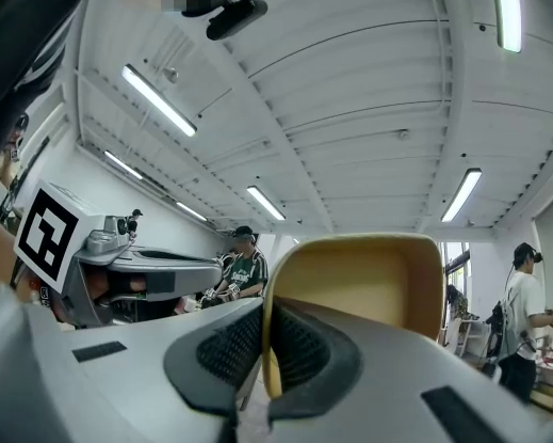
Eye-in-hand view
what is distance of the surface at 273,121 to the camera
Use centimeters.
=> Maybe 195.5cm.
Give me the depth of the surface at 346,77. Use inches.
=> Looks like 50.8in.
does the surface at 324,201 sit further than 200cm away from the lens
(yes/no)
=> Yes.
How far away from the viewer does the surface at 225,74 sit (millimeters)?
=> The camera is 1369mm from the surface at 225,74.
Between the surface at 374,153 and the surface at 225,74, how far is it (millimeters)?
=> That's roughly 2244mm.
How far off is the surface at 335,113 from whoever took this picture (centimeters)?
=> 173.4cm, roughly.
